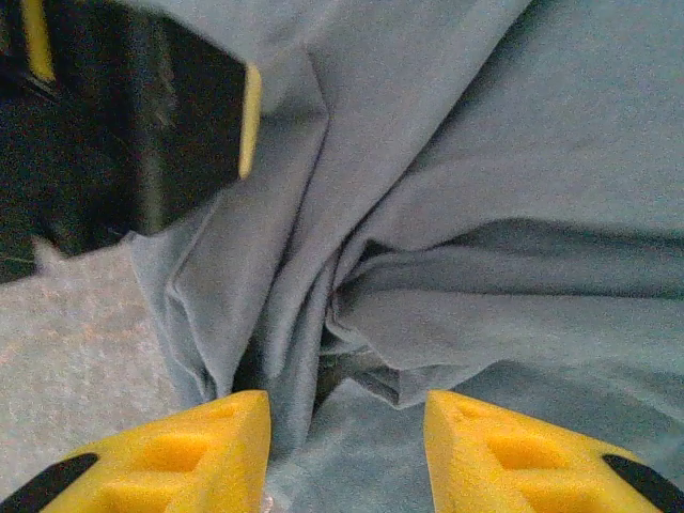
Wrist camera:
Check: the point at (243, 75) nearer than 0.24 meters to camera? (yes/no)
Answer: Yes.
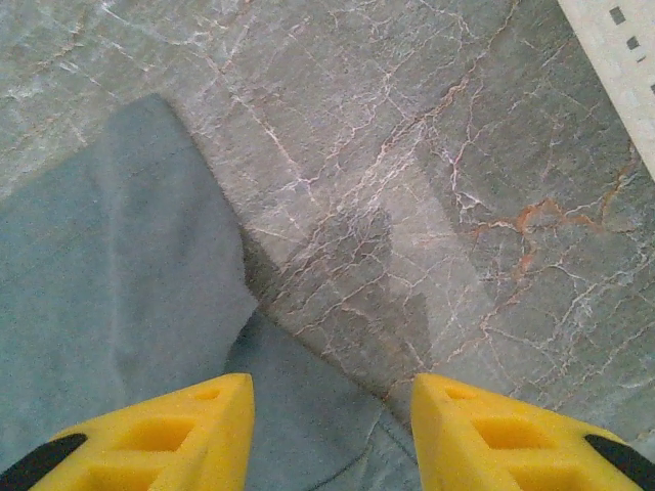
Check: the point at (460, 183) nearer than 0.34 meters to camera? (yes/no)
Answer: Yes.
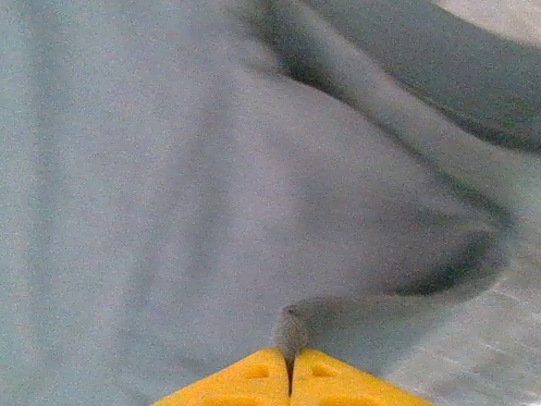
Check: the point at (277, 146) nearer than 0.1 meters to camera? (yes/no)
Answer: No.
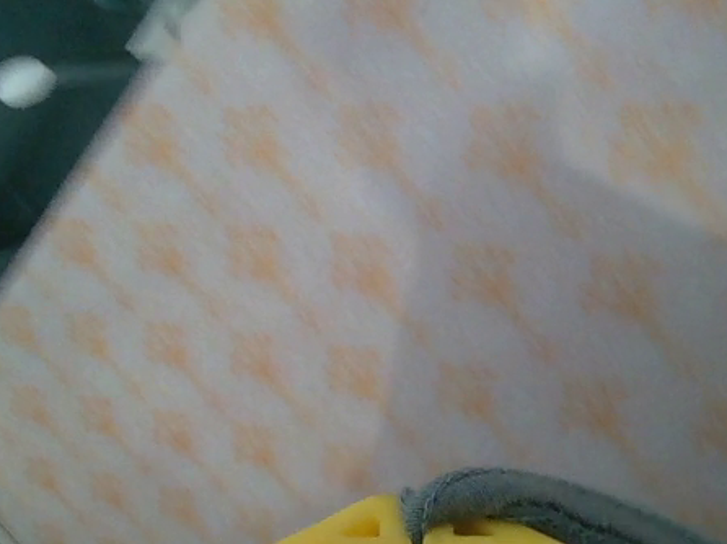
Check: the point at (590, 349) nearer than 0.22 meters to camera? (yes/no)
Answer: No.
